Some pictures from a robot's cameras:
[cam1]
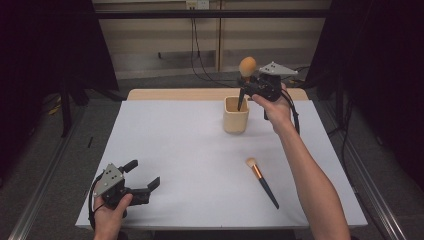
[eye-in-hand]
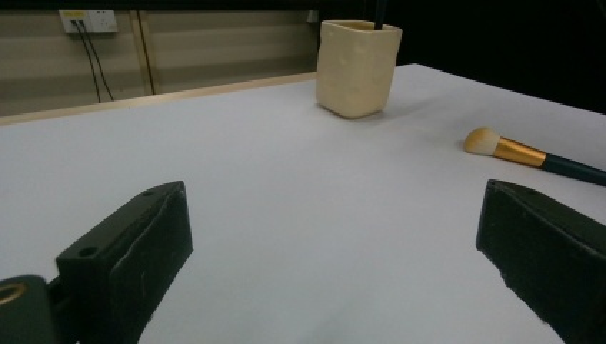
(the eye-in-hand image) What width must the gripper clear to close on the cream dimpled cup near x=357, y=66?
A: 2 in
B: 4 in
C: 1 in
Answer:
B
